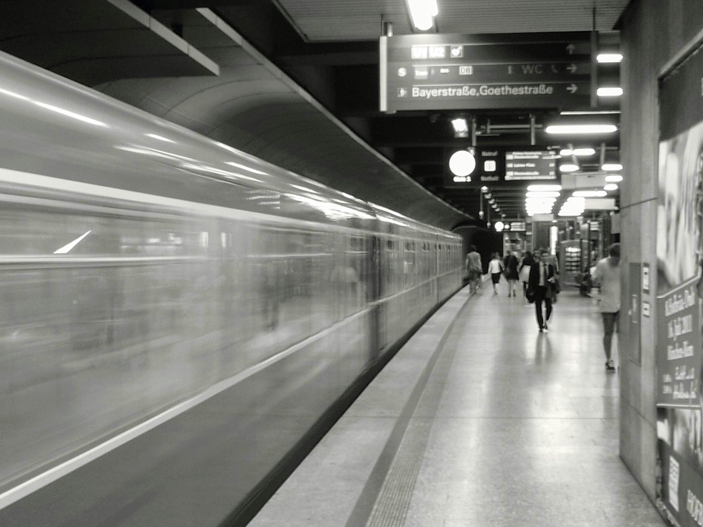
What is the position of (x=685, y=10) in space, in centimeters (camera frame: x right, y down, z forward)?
(168, -127, 484)

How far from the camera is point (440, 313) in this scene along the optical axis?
23.0 meters

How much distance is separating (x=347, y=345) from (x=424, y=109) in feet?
8.96

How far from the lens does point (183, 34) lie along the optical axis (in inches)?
381

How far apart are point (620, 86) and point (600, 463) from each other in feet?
14.3

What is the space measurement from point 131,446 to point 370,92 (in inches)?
469

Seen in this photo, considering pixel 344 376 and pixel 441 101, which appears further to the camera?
pixel 344 376

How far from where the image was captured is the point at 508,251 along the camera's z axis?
56329 mm

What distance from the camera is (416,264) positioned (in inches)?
690

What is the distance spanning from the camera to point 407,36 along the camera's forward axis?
753cm

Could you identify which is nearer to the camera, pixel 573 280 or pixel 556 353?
pixel 556 353

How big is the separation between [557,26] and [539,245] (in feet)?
119

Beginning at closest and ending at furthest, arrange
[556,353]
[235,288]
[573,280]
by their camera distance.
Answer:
[235,288] < [556,353] < [573,280]

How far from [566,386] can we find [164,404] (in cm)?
691

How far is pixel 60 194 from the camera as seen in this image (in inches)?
118

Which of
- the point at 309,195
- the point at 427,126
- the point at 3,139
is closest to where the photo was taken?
the point at 3,139

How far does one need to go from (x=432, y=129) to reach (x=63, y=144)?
15774 millimetres

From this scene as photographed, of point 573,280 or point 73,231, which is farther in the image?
point 573,280

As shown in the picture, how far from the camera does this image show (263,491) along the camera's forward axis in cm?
574

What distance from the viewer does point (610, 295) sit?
1105 cm

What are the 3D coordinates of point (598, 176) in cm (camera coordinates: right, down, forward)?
(402, -141, 1548)

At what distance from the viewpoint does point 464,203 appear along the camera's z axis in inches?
1777

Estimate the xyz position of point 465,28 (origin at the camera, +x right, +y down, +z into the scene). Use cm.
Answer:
(91, -186, 760)
